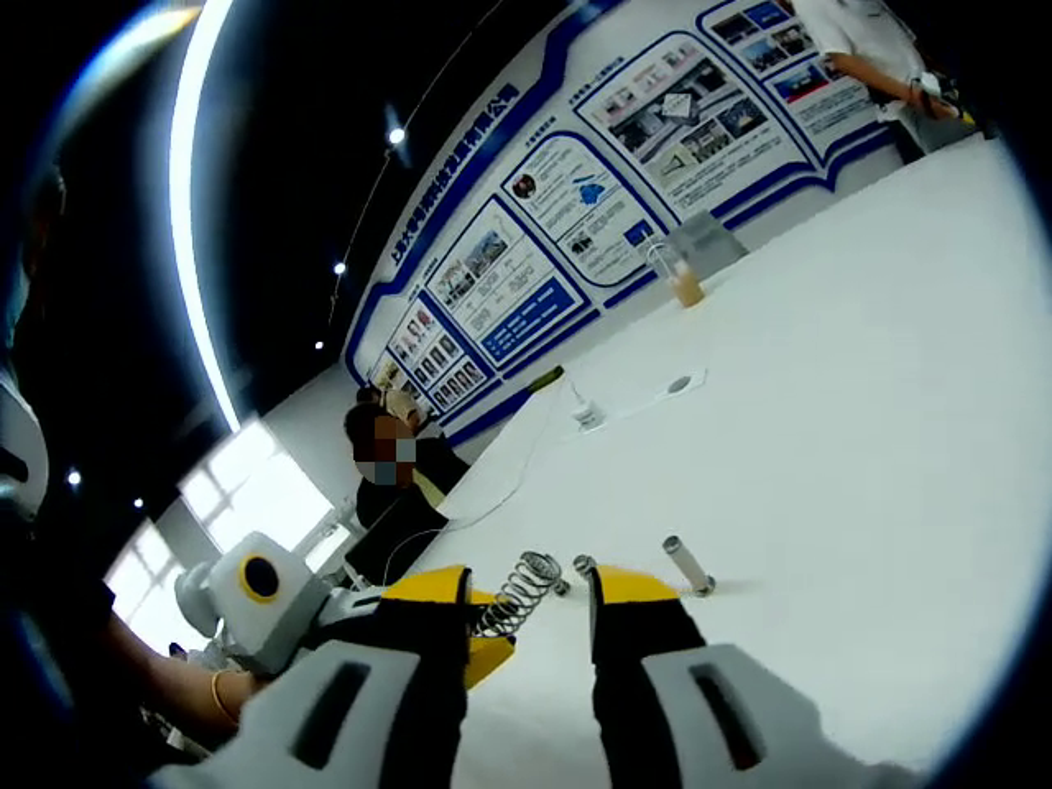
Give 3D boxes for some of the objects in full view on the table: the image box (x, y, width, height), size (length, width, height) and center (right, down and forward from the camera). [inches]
metal cylinder: [662, 536, 53, 61]; [0.6, 0.2, 2.2]; [4.2, 4.4, 7.2] in

